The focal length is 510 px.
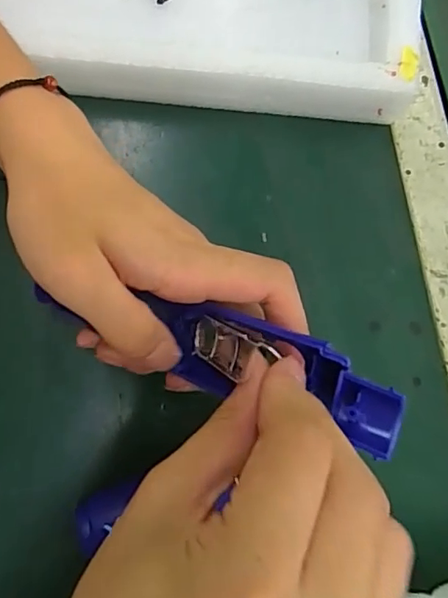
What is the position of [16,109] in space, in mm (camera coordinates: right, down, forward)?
(-96, -88, 213)

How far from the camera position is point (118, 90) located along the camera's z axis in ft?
1.010

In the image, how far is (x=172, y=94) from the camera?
0.313 metres

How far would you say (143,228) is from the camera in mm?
209

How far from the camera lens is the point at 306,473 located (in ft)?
0.538

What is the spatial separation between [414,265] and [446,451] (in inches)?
4.17

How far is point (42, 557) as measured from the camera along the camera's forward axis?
1.004 feet

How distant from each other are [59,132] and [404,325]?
0.237 metres

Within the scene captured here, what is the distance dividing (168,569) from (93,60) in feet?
0.831

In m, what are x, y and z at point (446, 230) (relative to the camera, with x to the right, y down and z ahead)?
(0.139, -0.050, 0.347)

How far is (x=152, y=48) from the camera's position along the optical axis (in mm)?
285

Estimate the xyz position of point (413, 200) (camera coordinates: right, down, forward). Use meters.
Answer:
(0.120, -0.069, 0.346)

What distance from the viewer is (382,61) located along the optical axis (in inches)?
11.87

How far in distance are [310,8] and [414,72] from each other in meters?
0.084

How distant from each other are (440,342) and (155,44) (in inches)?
9.90

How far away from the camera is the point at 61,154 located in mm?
211

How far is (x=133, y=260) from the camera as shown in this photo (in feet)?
0.669

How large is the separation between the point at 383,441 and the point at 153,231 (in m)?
0.114
